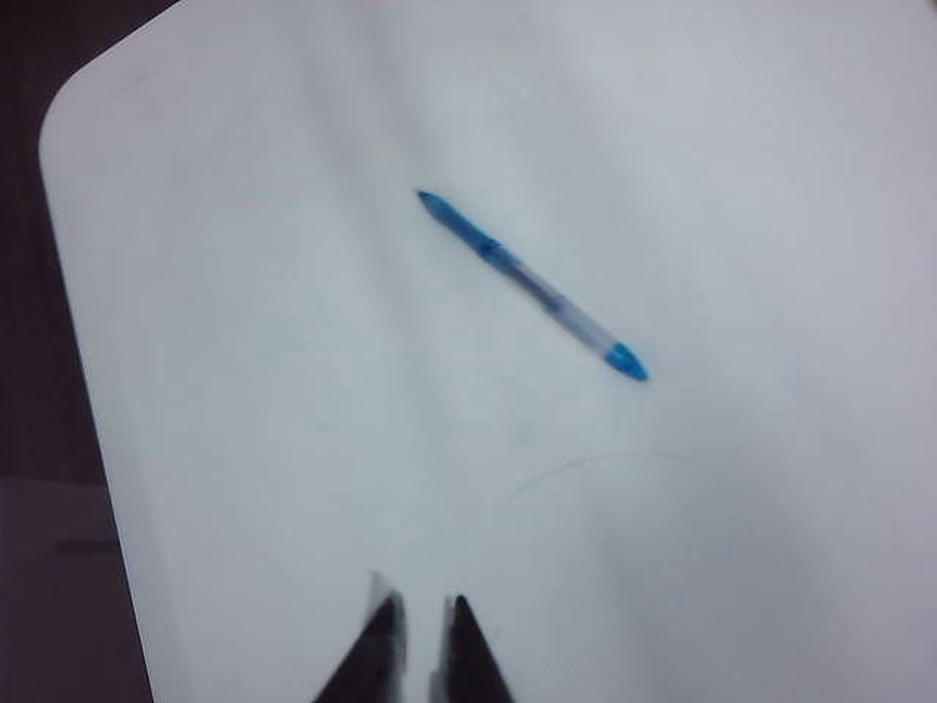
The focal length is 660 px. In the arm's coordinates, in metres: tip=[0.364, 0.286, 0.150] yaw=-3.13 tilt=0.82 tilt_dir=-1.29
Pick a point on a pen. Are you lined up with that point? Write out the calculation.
Pen: at (596, 337)
Spot straight below the gripper: (581, 544)
Gap right in the image ≈ 0.008 m
Gap up in the image ≈ 0.086 m
Image right, in the arm's axes = (cos(yaw), sin(yaw)) = (cos(-3.13), sin(-3.13)) = (-1.000, -0.012)
Image up, in the arm's axes = (-sin(yaw), cos(yaw)) = (0.012, -1.000)
Move = gap right × image right + gap up × image up = 0.008 × (-1.000, -0.012) + 0.086 × (0.012, -1.000) = (-0.007, -0.086) m
New position = tip + move = (0.364, 0.286) + (-0.007, -0.086) = (0.357, 0.200) m
Distance to move = √((-0.007)² + (-0.086)²) = 0.086 m
Lined up (within 0.02 m)? 0.086 ≥ 0.02, so no
